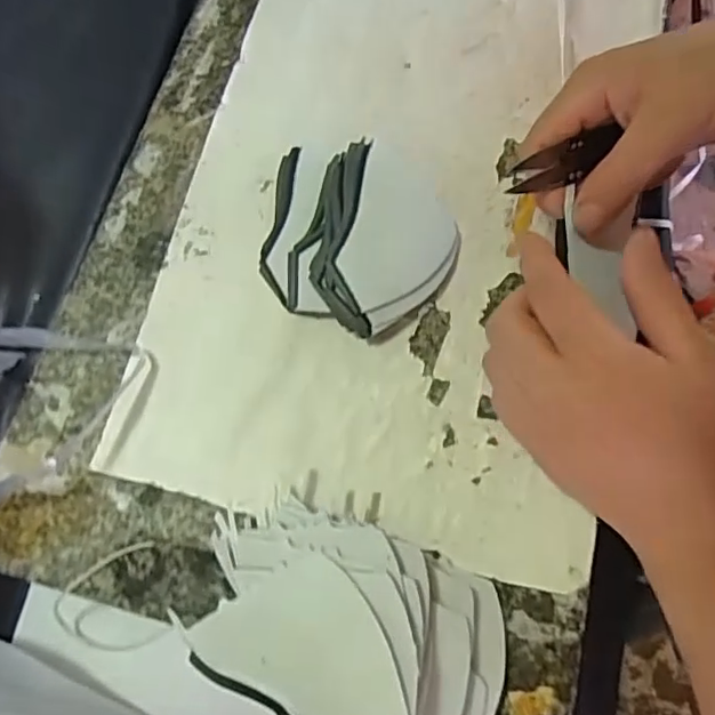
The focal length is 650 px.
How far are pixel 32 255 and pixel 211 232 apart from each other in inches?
5.21

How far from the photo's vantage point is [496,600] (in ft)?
1.000

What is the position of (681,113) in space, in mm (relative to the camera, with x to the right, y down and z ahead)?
(143, -108, 272)

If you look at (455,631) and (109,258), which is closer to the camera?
(455,631)

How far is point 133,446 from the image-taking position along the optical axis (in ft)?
1.106

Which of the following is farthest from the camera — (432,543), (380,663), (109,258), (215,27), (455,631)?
(215,27)

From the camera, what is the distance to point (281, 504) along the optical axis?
303 millimetres

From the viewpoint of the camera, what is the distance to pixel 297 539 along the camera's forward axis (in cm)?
28.7

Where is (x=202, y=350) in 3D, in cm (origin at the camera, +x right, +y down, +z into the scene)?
(-8.2, -0.5, 34.7)

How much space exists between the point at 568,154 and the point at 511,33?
0.464 ft

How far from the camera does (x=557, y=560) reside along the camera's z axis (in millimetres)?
310

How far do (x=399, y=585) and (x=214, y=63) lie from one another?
0.322m

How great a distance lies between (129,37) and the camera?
1.435ft

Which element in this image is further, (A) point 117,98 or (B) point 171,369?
(A) point 117,98

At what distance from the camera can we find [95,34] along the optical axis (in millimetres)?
437

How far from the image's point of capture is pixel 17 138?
418 mm

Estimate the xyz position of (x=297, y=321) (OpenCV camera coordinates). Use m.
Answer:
(-0.032, -0.021, 0.346)

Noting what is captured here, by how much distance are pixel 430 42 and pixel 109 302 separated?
0.812ft

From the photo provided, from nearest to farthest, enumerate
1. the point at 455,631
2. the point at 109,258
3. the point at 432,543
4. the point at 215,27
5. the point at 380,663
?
the point at 380,663 → the point at 455,631 → the point at 432,543 → the point at 109,258 → the point at 215,27

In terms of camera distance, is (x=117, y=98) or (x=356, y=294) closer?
(x=356, y=294)

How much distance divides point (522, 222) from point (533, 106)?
0.079 metres

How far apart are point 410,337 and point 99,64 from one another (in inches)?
11.56

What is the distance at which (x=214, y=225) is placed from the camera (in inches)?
14.36
